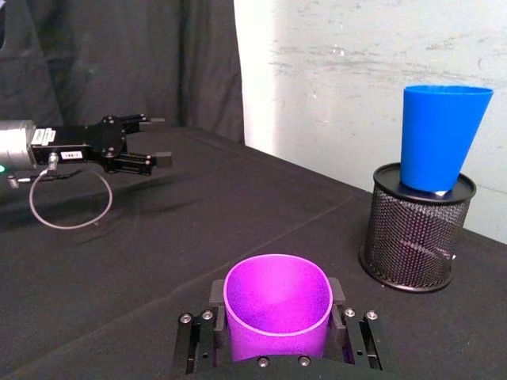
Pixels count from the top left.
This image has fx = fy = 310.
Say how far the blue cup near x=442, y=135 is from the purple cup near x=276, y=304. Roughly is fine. 18 centimeters
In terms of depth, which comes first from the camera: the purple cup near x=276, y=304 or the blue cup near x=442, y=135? the purple cup
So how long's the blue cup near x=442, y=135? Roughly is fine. 10 centimeters
